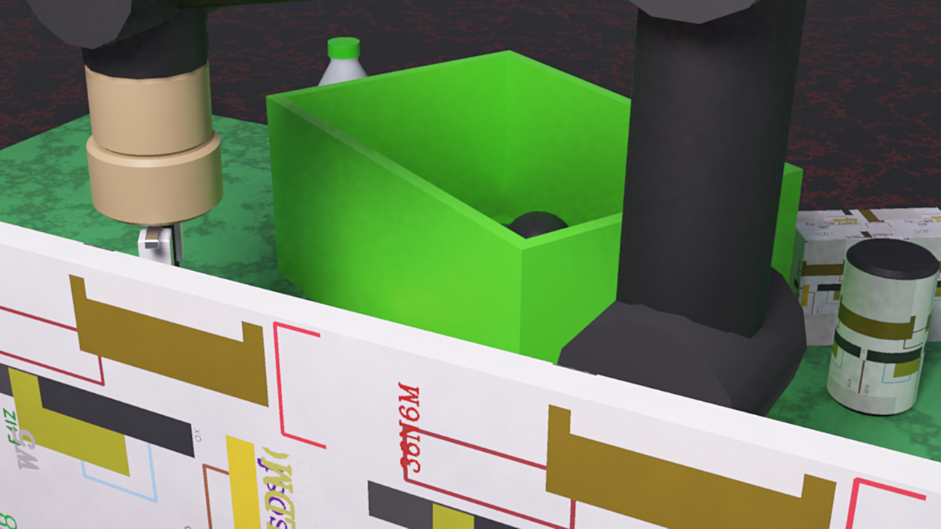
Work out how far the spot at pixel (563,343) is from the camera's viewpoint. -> 87.2 cm
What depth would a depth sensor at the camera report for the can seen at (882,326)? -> 91.8 cm
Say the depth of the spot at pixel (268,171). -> 140.3 cm
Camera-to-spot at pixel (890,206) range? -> 291.7 cm
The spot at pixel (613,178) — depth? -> 112.5 cm
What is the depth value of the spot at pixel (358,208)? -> 100.3 cm
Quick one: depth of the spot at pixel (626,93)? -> 366.7 cm
